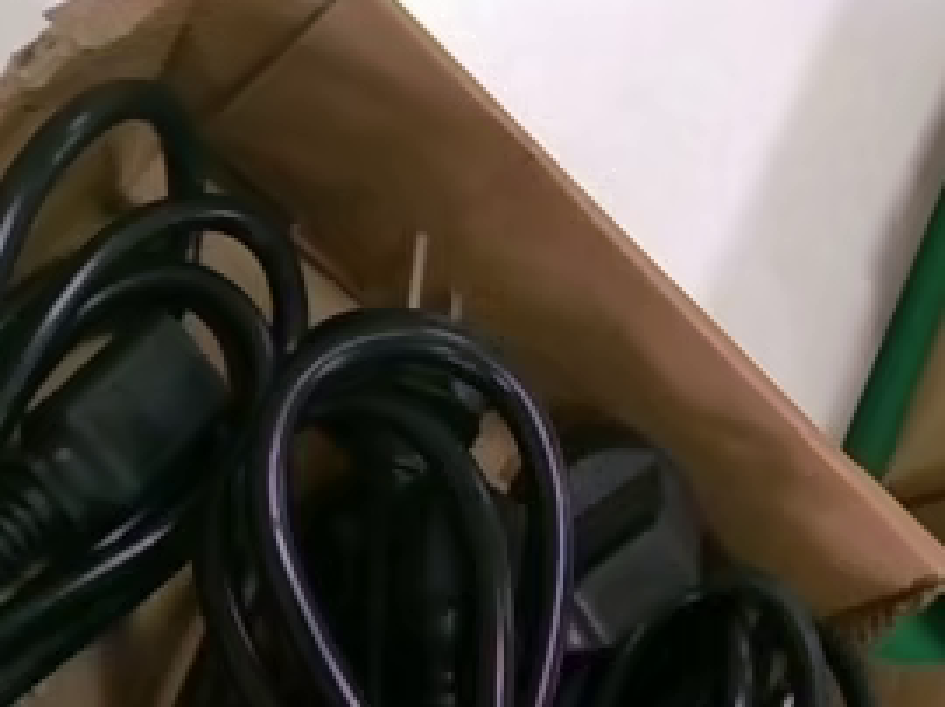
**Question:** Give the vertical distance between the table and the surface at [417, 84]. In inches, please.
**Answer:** 2.1

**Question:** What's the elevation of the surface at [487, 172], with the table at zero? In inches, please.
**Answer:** 2.0

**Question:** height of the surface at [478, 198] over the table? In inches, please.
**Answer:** 1.8

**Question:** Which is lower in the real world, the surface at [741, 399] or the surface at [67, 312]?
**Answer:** surface at [67, 312]

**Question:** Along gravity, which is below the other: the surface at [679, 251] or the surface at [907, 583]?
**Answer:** surface at [679, 251]

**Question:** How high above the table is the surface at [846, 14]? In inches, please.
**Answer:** 0.0

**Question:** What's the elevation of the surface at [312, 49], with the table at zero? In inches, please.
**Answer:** 1.8

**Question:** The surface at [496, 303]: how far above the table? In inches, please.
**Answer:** 1.1

